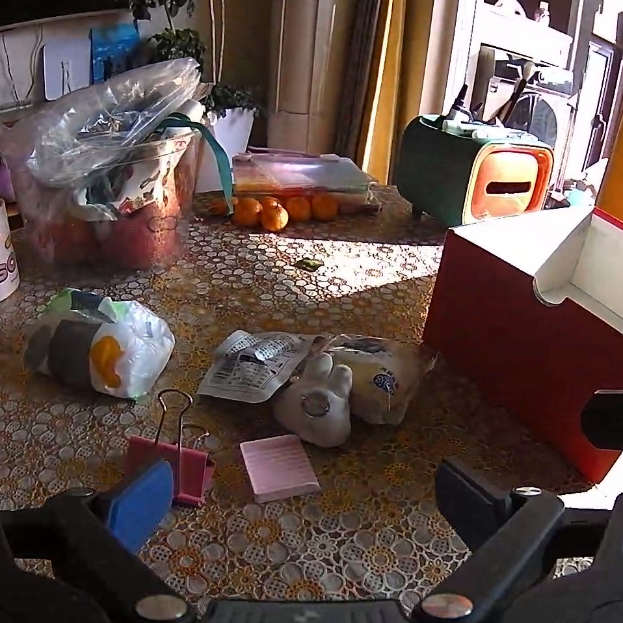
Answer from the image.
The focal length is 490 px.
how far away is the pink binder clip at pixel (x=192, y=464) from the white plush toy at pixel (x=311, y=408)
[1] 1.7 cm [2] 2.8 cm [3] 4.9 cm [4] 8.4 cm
4
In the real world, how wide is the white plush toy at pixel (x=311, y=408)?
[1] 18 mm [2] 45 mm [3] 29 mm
2
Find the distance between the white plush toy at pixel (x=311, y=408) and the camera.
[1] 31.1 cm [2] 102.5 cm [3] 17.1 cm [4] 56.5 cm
1
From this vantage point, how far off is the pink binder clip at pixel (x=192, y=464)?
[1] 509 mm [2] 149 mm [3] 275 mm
3
